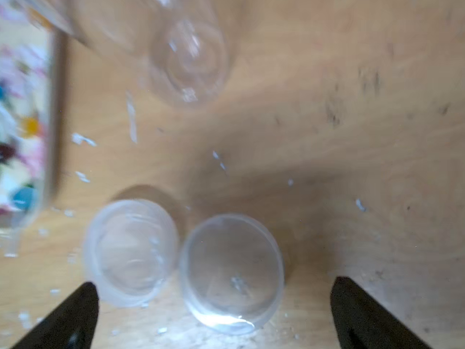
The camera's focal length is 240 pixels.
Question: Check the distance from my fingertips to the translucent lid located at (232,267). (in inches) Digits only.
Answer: 1.6

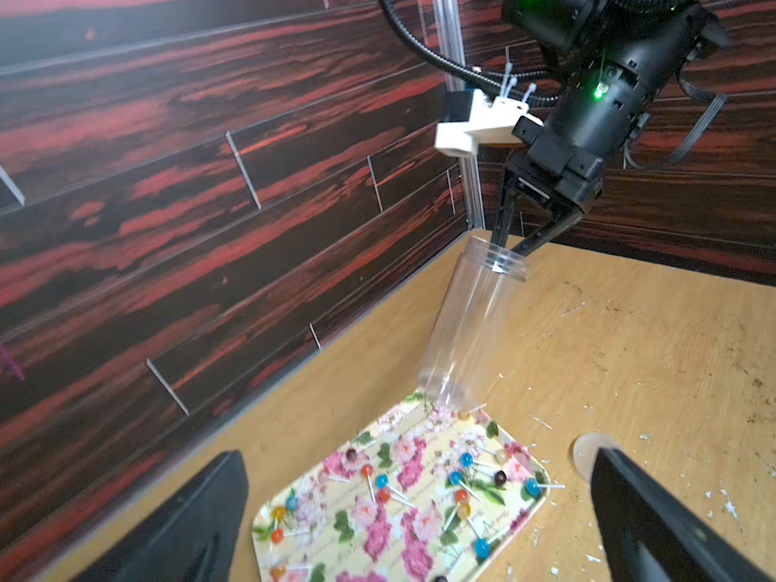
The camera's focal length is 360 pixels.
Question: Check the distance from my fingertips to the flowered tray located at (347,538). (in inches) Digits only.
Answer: 15.0

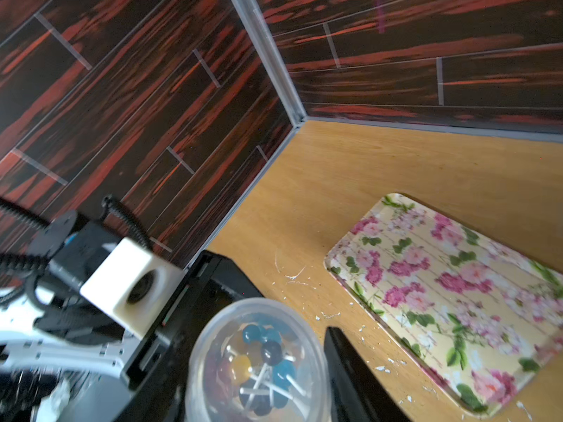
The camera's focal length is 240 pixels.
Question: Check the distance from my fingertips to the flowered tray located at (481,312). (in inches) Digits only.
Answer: 16.5

